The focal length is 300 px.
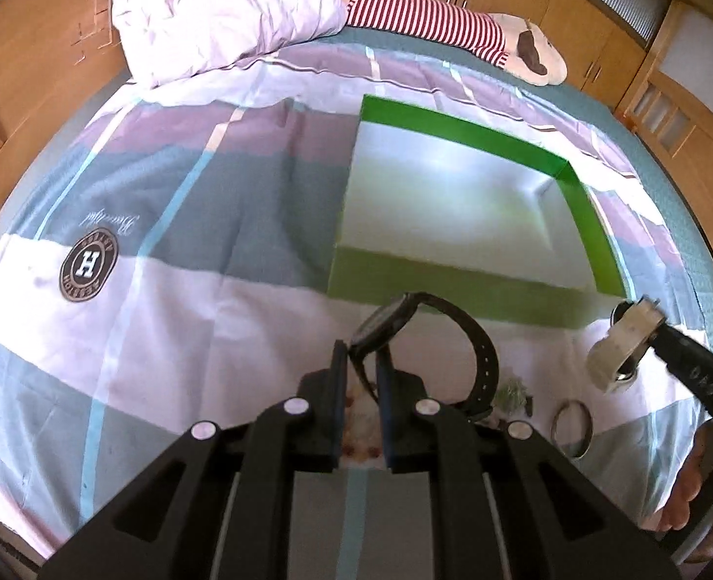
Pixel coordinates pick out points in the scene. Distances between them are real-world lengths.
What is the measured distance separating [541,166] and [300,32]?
54.0 centimetres

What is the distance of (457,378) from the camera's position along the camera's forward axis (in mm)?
218

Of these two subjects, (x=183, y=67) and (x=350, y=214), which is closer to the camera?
(x=350, y=214)

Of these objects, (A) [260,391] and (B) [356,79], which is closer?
(A) [260,391]

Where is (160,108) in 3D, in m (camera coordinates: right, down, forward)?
(-0.298, -0.268, 0.322)

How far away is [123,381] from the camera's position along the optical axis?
0.171 metres

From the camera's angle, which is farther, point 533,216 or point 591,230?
point 533,216

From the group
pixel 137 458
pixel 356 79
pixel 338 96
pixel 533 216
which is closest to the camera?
pixel 137 458

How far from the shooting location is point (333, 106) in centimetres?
36.6

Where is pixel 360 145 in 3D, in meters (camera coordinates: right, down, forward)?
(0.005, -0.165, 0.317)

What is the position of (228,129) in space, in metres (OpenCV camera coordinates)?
(-0.158, -0.193, 0.307)

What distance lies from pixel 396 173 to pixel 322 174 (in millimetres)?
81

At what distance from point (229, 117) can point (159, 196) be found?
0.496 feet

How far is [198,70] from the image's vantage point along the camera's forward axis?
373 millimetres

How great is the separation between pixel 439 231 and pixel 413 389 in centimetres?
22.1

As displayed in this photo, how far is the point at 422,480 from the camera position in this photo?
17.9 cm

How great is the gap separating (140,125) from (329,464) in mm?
470

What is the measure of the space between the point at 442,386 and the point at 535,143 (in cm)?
47.3

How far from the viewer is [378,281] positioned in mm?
203

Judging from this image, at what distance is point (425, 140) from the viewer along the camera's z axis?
30.4cm

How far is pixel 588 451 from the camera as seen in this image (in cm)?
19.6

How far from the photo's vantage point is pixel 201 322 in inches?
8.10

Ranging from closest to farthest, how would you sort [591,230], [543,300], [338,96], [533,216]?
[543,300] → [591,230] → [533,216] → [338,96]
